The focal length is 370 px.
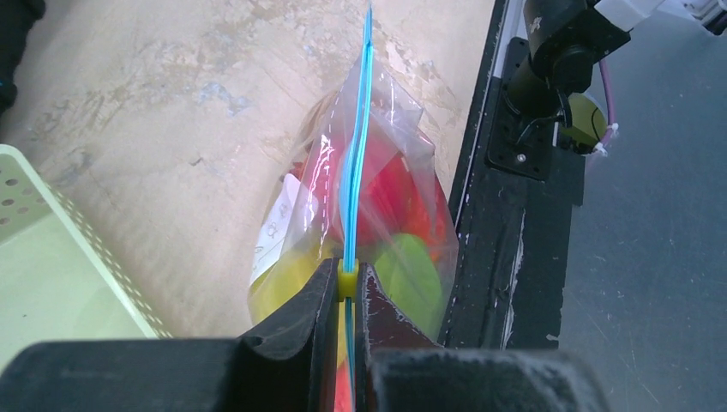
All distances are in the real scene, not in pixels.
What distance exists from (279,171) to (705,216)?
1.546ft

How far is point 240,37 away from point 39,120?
22.3cm

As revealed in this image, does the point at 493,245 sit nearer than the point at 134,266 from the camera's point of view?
No

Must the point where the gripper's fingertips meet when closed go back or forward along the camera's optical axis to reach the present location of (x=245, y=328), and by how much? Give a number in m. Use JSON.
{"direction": "forward", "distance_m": 0.167}

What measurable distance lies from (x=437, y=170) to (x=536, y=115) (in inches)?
5.00

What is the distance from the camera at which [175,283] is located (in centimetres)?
32.2

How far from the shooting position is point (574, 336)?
0.339 m

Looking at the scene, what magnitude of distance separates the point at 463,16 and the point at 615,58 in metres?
0.211

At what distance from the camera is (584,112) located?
43.5 centimetres

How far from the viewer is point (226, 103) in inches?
15.71

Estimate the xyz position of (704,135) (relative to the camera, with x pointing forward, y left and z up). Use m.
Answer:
(0.455, -0.418, 0.090)

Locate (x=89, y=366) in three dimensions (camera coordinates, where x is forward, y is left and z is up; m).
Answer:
(0.032, 0.024, -0.014)

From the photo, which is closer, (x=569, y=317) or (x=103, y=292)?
(x=103, y=292)

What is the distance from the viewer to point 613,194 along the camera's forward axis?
0.406 metres

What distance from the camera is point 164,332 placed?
0.289 meters

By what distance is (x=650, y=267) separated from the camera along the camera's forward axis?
0.376m

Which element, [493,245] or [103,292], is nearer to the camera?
[103,292]

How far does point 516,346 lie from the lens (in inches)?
12.95

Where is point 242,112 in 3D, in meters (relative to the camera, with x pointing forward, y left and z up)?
(0.398, 0.136, 0.103)

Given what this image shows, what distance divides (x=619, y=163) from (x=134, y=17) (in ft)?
1.935

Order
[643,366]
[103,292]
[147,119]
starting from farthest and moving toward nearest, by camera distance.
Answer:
1. [147,119]
2. [643,366]
3. [103,292]

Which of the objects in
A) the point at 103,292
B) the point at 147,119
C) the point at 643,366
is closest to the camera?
the point at 103,292

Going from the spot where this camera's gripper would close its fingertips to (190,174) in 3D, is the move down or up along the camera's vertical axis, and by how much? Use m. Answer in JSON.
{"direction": "up", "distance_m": 0.057}

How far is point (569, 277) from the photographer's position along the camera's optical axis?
0.361 metres

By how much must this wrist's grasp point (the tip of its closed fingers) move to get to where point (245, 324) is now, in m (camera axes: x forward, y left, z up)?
(0.168, 0.098, -0.076)

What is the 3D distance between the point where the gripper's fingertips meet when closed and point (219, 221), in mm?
241

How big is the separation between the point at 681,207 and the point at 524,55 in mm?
254
